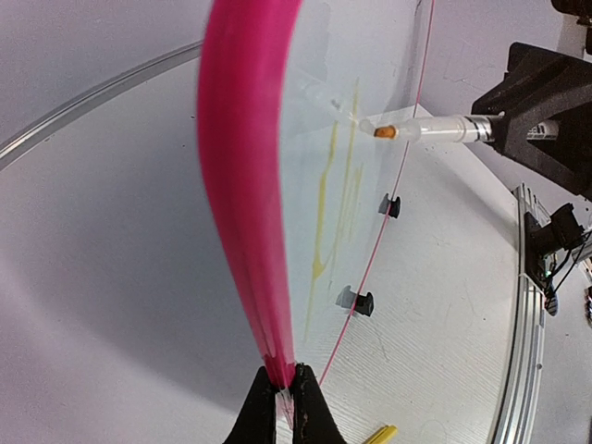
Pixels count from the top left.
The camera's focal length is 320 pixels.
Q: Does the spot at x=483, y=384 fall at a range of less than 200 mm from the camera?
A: no
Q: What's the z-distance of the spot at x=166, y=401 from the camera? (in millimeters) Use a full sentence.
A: In camera coordinates, the spot at x=166, y=401 has a depth of 222 mm.
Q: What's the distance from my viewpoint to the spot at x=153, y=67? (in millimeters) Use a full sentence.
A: Relative to the camera, the spot at x=153, y=67 sits at a depth of 421 mm.
